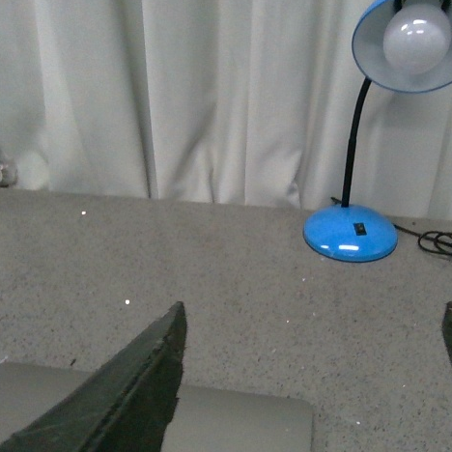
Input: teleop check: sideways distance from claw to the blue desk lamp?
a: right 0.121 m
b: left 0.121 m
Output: a: right 0.121 m
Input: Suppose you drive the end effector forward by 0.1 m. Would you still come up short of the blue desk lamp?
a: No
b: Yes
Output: b: Yes
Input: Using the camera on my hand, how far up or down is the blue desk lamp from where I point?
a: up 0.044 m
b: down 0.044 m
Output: a: up 0.044 m
